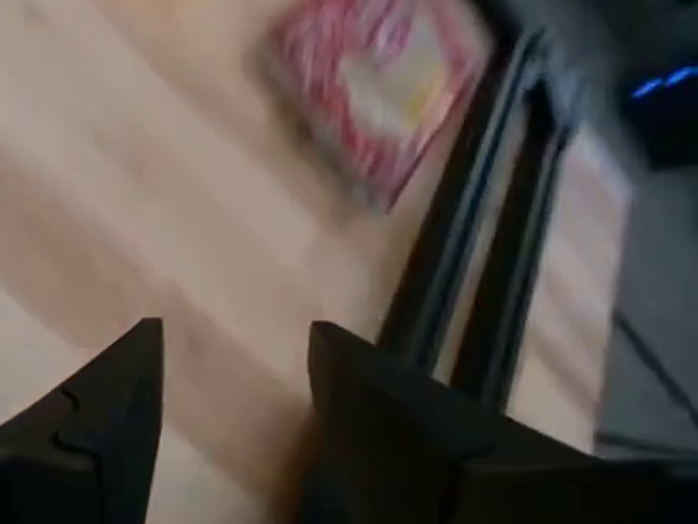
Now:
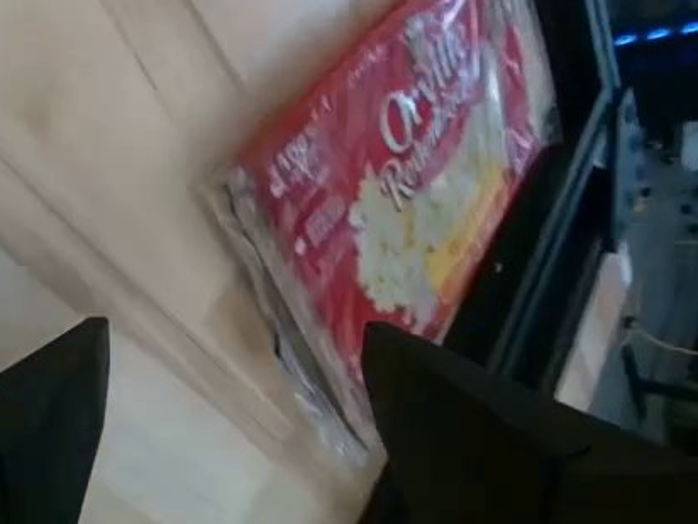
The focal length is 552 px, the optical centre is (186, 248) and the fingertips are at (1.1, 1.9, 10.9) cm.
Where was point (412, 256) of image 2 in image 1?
[385, 104]
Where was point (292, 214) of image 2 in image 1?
[308, 66]
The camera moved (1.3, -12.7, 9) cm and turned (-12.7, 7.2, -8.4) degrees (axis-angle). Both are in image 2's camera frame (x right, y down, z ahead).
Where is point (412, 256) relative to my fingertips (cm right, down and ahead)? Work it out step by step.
Match in image 1: (385, 104)
Lens distortion: small
With the camera's turn undone = (385, 104) rotated by (12.7, -7.2, 8.4) degrees = (351, 0)
Shift in y = 0 − 256 = -256 px
Pixels from centre = 0 − 248 = -248 px
Depth = (focal length × move down − pixels from centre × move ahead) ÷ shift = (552 × (-12.7) − (-248) × 9) ÷ (-256) = (-7010.4 − (-2232)) ÷ (-256) = -4778.4 ÷ (-256) = 18.7 cm
Right of the camera = (x − centre x) × depth ÷ focal length = (412 − 186) × 18.7 ÷ 552 = 7.7 cm
Down from the camera = (y − centre y) × depth ÷ focal length = (256 − 248) × 18.7 ÷ 552 = 0.3 cm
From the fingertips = (right, down, depth) − fingertips = (7.7, 0.3, 18.7) − (1.1, 1.9, 10.9) = (6.6, -1.6, 7.8) cm
Between the fingers? no
